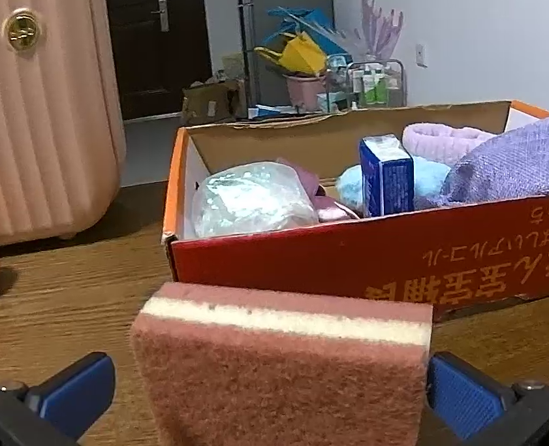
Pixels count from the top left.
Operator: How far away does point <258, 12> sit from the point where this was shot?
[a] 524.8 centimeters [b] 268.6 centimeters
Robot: b
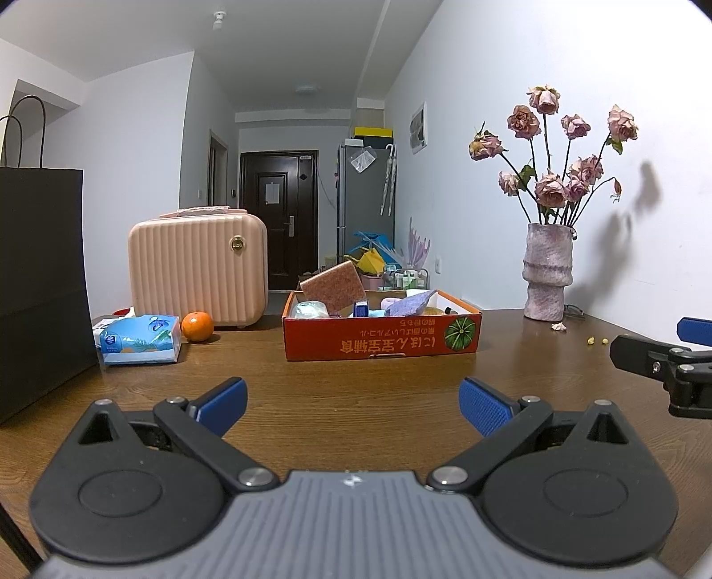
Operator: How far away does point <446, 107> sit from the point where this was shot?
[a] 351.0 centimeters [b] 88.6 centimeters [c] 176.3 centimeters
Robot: c
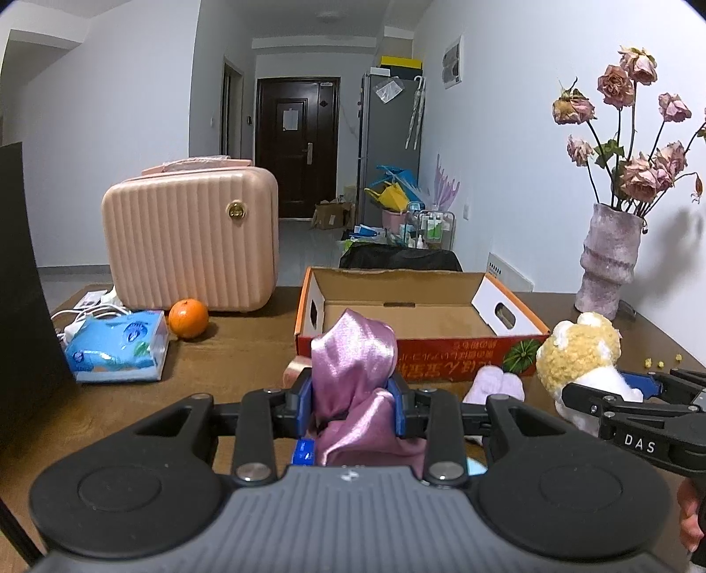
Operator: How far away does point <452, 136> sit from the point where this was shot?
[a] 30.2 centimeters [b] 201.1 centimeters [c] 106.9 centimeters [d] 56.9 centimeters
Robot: b
